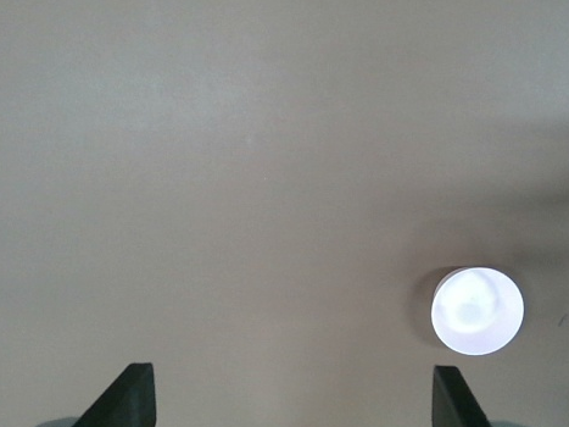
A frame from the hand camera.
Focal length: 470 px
I want to know how far point x=520, y=225 is from the camera. [m]
Answer: about 0.612 metres
I want to know how far point x=57, y=64 is from the camera. [m]
Answer: about 0.639 metres
I want to know how far point x=480, y=198 is from the camera. [m]
Answer: about 0.611 metres
I want to know how far point x=361, y=382 is from the camera. [m]
Answer: about 0.673 metres
I want to know how far point x=334, y=157 is from the camera. [m]
Answer: about 0.622 metres
I want to know how far point x=247, y=155 is from the camera. [m]
Answer: about 0.634 metres
